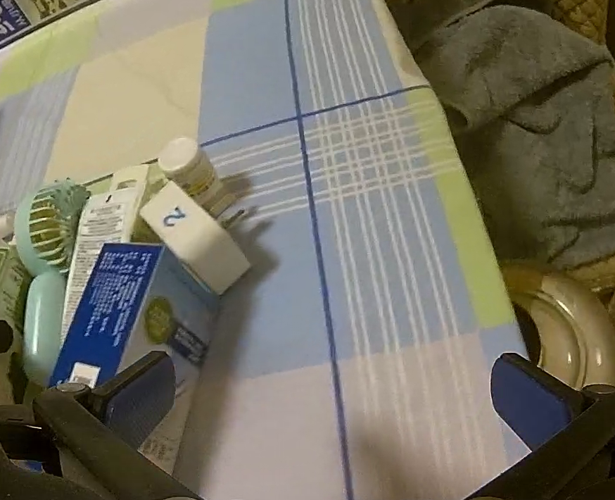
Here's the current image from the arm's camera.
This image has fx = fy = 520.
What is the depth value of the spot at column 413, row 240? 285 mm
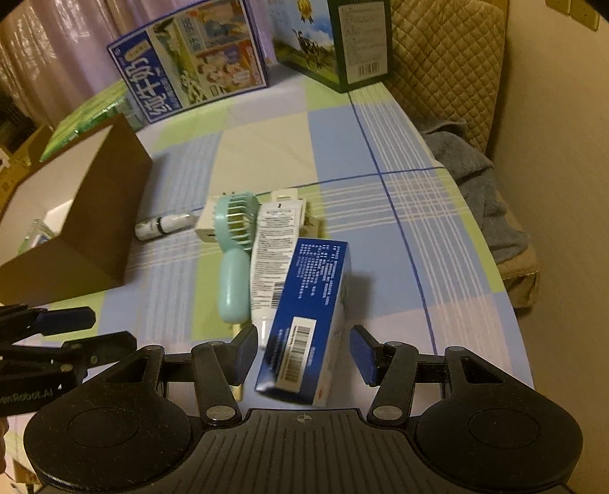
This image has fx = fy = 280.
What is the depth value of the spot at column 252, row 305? 242 mm
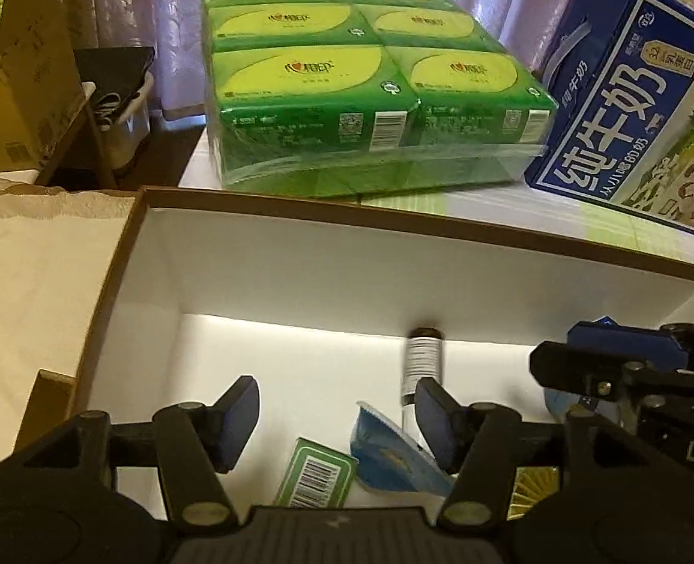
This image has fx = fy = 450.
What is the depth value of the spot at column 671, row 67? 260 mm
